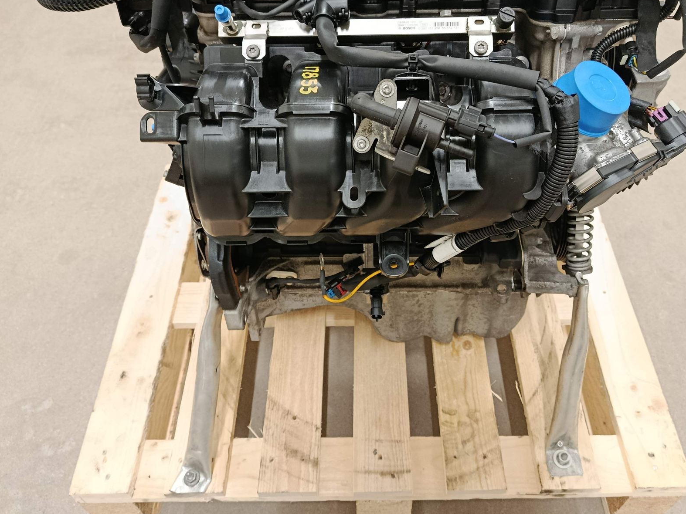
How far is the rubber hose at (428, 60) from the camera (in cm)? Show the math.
Edge pixels: (316, 33), (535, 89)
Real size ≈ 20.0 cm
Size in the image = √((535 - 316)² + (89 - 33)²) = 226 px
Focal length ≈ 620 px
Distance = focal length · real size / size in the image = 620 · 20.0 / 226 = 54.9 cm
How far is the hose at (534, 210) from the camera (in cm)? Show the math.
Edge pixels: (573, 96), (423, 273)
Real size ≈ 22.0 cm
Size in the image = √((573 - 423)² + (273 - 96)²) = 232 px
Distance = focal length · real size / size in the image = 620 · 22.0 / 232 = 58.8 cm
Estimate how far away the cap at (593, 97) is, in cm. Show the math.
Edge pixels: (565, 73), (608, 132)
Real size ≈ 7.0 cm
Size in the image = √((608 - 565)² + (132 - 73)²) = 73 px
Distance = focal length · real size / size in the image = 620 · 7.0 / 73 = 59.5 cm
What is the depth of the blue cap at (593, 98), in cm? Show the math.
Edge pixels: (565, 73), (608, 132)
Real size ≈ 7.0 cm
Size in the image = √((608 - 565)² + (132 - 73)²) = 73 px
Distance = focal length · real size / size in the image = 620 · 7.0 / 73 = 59.5 cm
